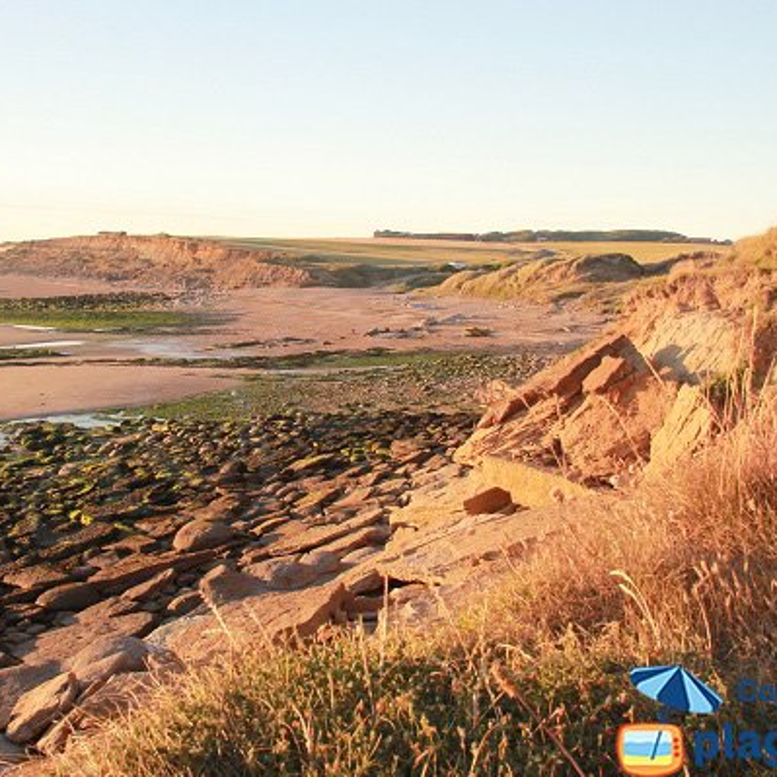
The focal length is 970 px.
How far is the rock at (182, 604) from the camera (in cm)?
850.0
